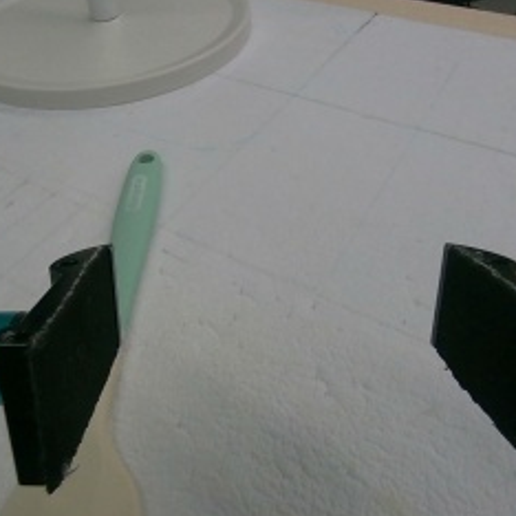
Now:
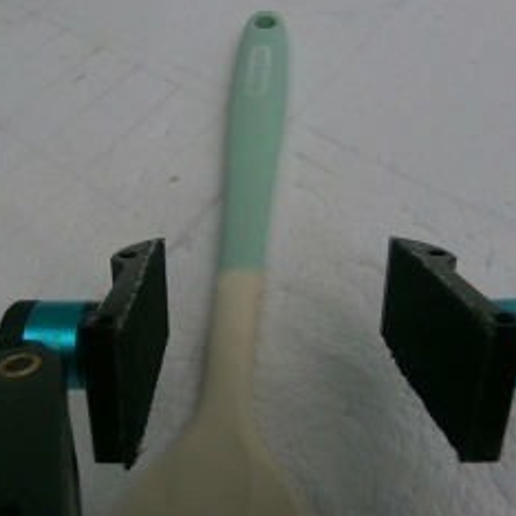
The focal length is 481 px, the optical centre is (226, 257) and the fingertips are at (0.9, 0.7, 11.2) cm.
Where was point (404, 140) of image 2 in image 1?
[240, 235]
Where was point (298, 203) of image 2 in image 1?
[160, 284]
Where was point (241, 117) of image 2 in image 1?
[120, 227]
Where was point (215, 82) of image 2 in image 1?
[108, 202]
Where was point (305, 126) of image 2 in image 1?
[170, 230]
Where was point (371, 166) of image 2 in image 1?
[214, 255]
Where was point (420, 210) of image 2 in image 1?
[245, 283]
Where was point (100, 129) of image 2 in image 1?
[21, 240]
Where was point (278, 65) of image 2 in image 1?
[152, 188]
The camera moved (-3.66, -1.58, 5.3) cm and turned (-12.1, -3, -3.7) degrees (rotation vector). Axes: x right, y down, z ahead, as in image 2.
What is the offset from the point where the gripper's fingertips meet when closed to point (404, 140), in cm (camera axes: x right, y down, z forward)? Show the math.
Match in image 1: (240, 235)
Lens distortion: small
Corrected for the turn = (240, 235) rotated by (12.1, 3, 3.7) degrees = (271, 132)
Disparity in x = 271 - 404 = -133 px
Pixels from centre = 271 - 226 = 45 px
Depth = (focal length * move right - pixels from centre * move ahead) / disparity = (481 * (-3.66) - 45 * 5.3) / (-133) = (-1760.46 - 238.5) / (-133) = -1998.96 / (-133) = 15.0 cm
Right of the camera = (x - centre x) * depth / focal length = (404 - 226) * 15.0 / 481 = 5.6 cm
Down from the camera = (y - centre y) * depth / focal length = (140 - 257) * 15.0 / 481 = -3.6 cm
From the fingertips = (right, down, depth) - fingertips = (5.6, -3.6, 15.0) - (0.9, 0.7, 11.2) = (4.7, -4.3, 3.8) cm
Between the fingers? no
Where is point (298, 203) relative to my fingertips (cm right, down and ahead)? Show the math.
Match in image 1: (160, 284)
Lens distortion: small
Corrected for the turn = (160, 284) rotated by (12.1, 3, 3.7) degrees = (187, 178)
Disparity in x = 187 - 298 = -111 px
Pixels from centre = 187 - 226 = -39 px
Depth = (focal length * move right - pixels from centre * move ahead) / disparity = (481 * (-3.66) - (-39) * 5.3) / (-111) = (-1760.46 - (-206.7)) / (-111) = -1553.76 / (-111) = 14.0 cm
Right of the camera = (x - centre x) * depth / focal length = (298 - 226) * 14.0 / 481 = 2.1 cm
Down from the camera = (y - centre y) * depth / focal length = (203 - 257) * 14.0 / 481 = -1.6 cm
From the fingertips = (right, down, depth) - fingertips = (2.1, -1.6, 14.0) - (0.9, 0.7, 11.2) = (1.2, -2.3, 2.8) cm
Between the fingers? no
